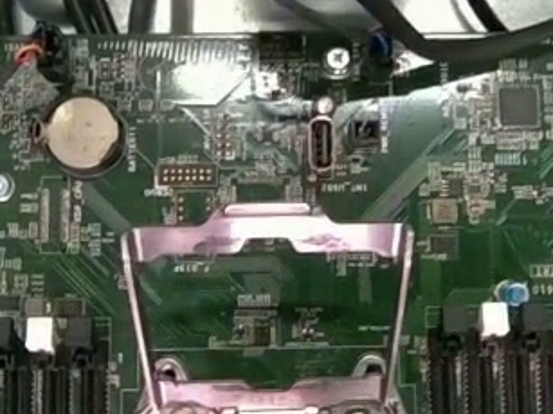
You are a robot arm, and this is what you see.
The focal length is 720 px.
Could you tell me how far apart the raised load plate at (265, 265) and the surface at (179, 342) really are?
Answer:
3.2 cm
Could you tell me how far apart the surface at (258, 152) and the surface at (107, 301) really are?
Answer:
5.9 cm
Could you tell me how far apart the surface at (240, 213) and the surface at (505, 357) really are?
Answer:
9.1 cm
Could you tell me how far apart the surface at (272, 380) and the surface at (400, 60) really are?
Answer:
9.7 cm
Does the surface at (107, 301) lie beyond 40 cm of the camera?
Answer:
No
I'd like the distance from the camera to the raised load plate at (265, 265).
Answer:
19.8 cm
how far away is the surface at (272, 380) from the camera in this shot
Answer:
19.4 cm
